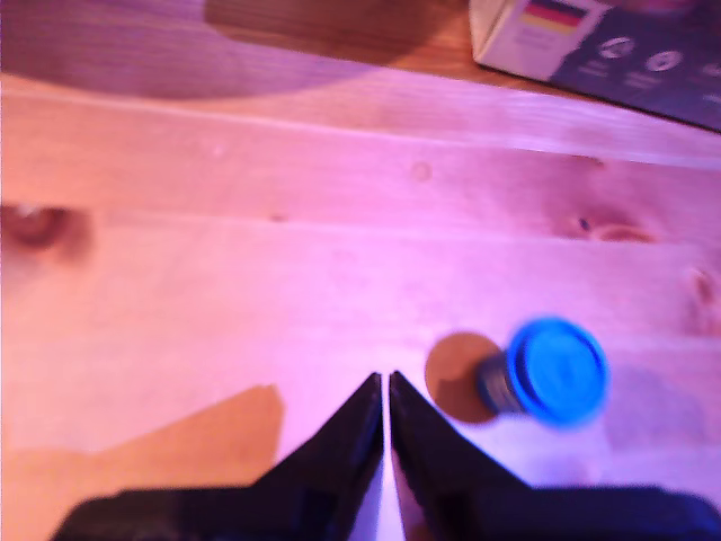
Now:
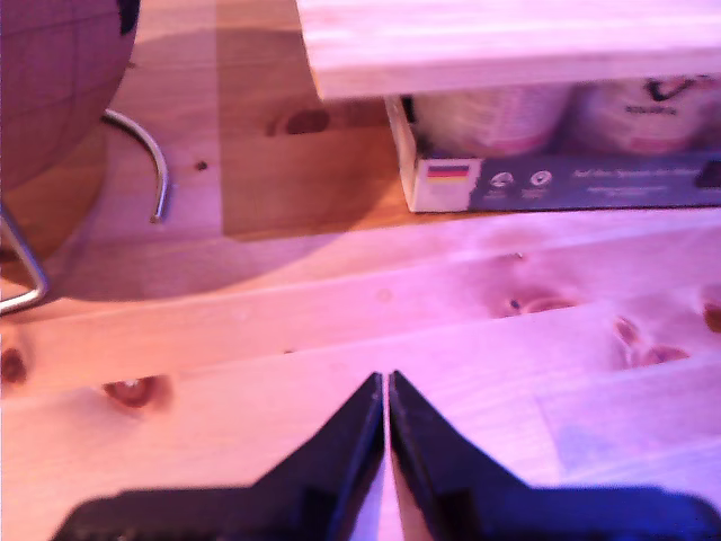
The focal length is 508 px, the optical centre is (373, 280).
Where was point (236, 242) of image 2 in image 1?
[220, 37]
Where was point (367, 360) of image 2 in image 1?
[387, 255]
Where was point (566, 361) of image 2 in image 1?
[632, 311]
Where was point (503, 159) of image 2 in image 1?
[634, 15]
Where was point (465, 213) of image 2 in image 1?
[543, 86]
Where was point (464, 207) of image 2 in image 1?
[546, 77]
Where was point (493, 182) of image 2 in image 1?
[604, 49]
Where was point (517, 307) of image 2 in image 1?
[586, 228]
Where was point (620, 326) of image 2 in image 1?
[699, 280]
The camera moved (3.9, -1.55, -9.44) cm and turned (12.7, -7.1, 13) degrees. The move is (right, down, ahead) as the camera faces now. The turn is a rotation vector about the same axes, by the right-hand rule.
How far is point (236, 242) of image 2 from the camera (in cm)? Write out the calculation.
Same point in image 1: (220, 37)
Lens distortion: small
Without the rotation = (220, 37) rotated by (-12.7, 7.1, -13) degrees = (261, 197)
Parallax in y = 197 - 242 = -45 px
Pixels from centre = 197 - 280 = -83 px
Depth = (focal length * move down - pixels from centre * move ahead) / parallax = (508 * (-1.55) - (-83) * (-9.44)) / (-45) = (-787.4 - 783.52) / (-45) = -1570.92 / (-45) = 34.9 cm
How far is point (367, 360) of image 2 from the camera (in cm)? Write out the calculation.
Same point in image 1: (387, 255)
Lens distortion: small
Without the rotation = (387, 255) rotated by (-12.7, 7.1, -13) degrees = (458, 358)
Parallax in x = 458 - 367 = 91 px
Pixels from centre = 458 - 373 = 85 px
Depth = (focal length * move right - pixels from centre * move ahead) / parallax = (508 * 3.9 - 85 * (-9.44)) / 91 = (1981.2 - (-802.4)) / 91 = 2783.6 / 91 = 30.6 cm
